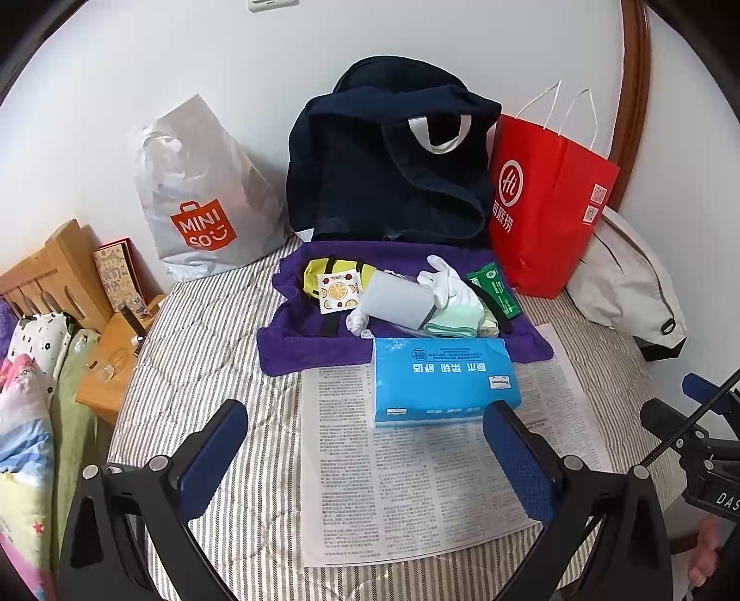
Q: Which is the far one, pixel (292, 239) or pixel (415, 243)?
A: Pixel (292, 239).
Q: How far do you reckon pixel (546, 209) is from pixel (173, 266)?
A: 63.5 centimetres.
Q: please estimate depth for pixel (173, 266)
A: 44.0 centimetres.
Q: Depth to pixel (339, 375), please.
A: 34.0 centimetres.
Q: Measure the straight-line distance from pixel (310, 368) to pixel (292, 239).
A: 30.1 centimetres.
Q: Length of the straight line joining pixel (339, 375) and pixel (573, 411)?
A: 32.1 centimetres.
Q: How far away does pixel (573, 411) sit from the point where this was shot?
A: 29.5 centimetres.
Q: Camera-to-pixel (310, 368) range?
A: 34.4 centimetres.
